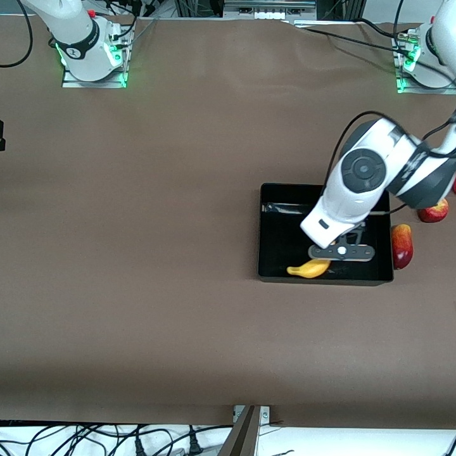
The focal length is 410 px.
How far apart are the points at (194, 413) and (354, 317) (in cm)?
44.8
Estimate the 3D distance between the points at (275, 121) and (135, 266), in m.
0.574
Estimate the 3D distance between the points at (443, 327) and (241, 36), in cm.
103.5
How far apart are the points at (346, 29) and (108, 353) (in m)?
1.186
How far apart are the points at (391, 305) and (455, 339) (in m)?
0.170
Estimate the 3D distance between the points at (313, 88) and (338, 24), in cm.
25.9
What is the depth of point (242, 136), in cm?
120.6
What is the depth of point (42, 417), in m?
0.958
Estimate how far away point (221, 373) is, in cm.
99.2
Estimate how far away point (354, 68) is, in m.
1.271
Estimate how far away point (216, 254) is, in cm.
109.0
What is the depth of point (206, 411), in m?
0.962
